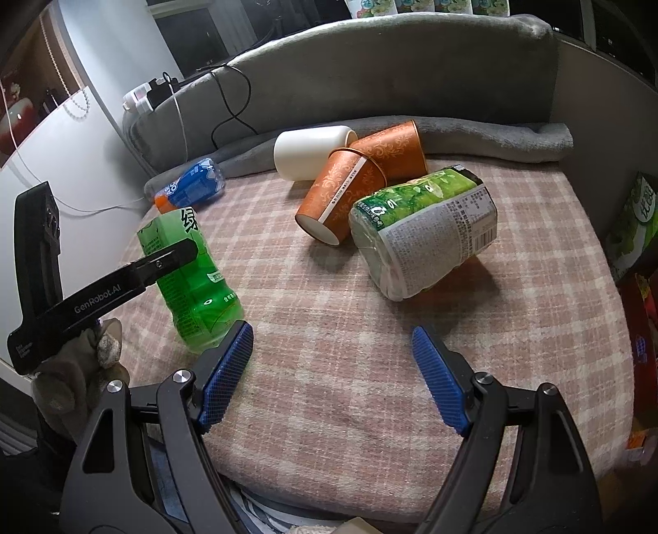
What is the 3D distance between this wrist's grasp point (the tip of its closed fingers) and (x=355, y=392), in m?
0.076

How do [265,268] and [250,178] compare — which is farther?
[250,178]

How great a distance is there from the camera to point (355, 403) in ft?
0.535

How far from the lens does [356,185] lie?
0.229 m

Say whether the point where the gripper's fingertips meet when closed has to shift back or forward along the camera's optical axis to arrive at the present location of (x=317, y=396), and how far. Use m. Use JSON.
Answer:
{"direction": "forward", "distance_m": 0.044}

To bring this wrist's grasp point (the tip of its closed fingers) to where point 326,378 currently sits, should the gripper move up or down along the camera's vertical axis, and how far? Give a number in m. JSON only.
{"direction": "down", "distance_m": 0.056}

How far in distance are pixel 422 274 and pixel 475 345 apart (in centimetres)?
7.5

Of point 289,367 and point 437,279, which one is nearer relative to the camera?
point 437,279

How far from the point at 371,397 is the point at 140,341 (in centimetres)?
30.1

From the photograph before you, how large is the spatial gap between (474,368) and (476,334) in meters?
0.027

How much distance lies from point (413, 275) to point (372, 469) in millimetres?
140

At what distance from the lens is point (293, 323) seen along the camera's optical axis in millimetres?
218

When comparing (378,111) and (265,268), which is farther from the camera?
(378,111)

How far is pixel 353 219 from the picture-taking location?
187 mm

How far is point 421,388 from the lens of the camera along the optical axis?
0.155 metres

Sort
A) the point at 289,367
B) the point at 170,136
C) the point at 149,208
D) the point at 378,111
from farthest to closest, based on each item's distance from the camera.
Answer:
the point at 149,208 > the point at 170,136 > the point at 378,111 > the point at 289,367

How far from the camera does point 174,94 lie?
0.333 meters

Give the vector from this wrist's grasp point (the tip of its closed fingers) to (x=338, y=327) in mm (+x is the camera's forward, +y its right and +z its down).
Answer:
(76, 6, 20)

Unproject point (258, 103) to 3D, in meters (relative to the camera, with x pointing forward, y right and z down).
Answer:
(0.337, -0.114, -0.248)

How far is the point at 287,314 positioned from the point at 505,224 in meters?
0.233

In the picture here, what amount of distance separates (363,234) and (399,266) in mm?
43

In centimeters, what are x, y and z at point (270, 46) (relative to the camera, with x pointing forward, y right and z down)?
(25.9, -8.5, -30.5)

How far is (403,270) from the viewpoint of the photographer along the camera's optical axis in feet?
0.493

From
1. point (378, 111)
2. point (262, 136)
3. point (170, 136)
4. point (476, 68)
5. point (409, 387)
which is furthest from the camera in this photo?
point (170, 136)

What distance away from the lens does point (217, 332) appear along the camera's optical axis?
188 mm

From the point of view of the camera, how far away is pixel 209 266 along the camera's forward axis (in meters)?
0.193

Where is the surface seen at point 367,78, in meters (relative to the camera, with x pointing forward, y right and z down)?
(0.277, 0.051, -0.246)
